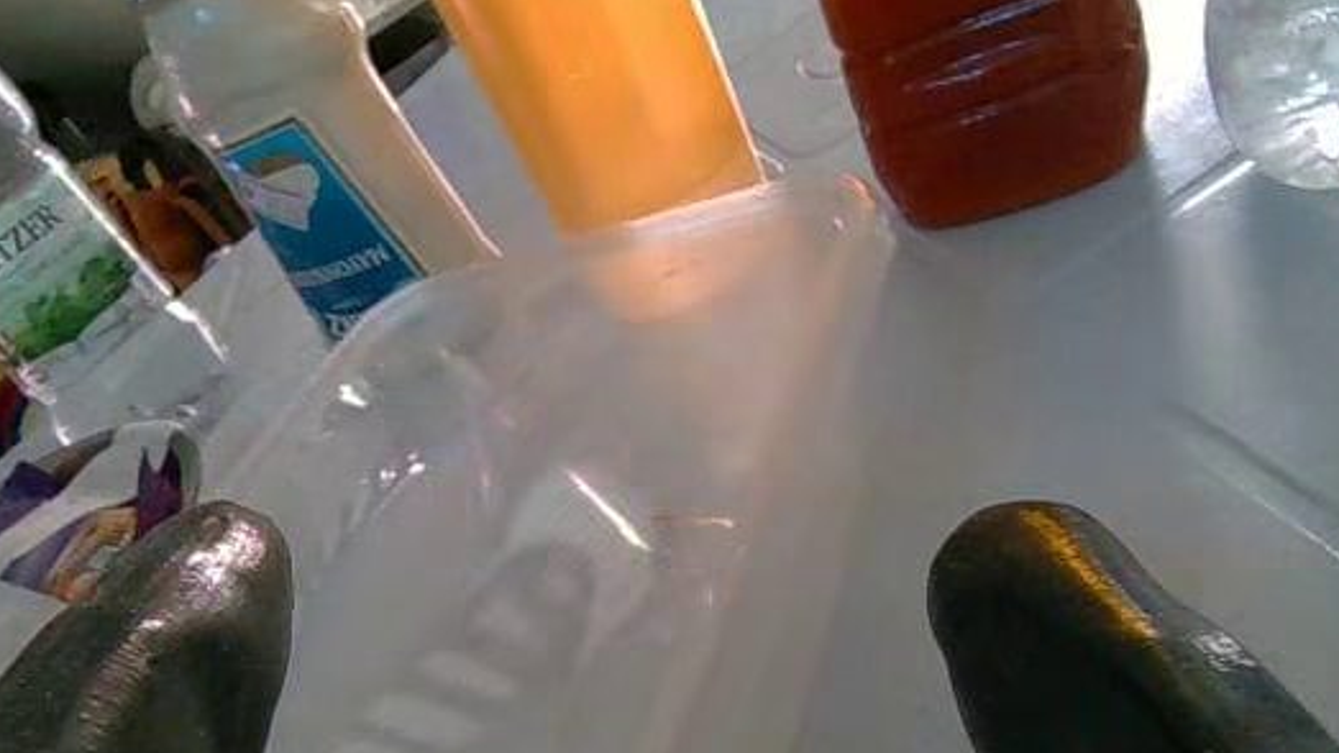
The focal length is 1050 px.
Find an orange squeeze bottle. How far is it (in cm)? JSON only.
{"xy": [590, 57], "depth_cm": 22.7}
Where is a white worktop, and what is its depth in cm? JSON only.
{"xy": [1266, 375], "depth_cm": 14.6}
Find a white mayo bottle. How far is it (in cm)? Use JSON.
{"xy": [280, 129], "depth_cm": 26.5}
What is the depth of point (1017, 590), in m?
0.082
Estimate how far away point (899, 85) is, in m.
0.208
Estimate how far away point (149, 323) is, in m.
0.354
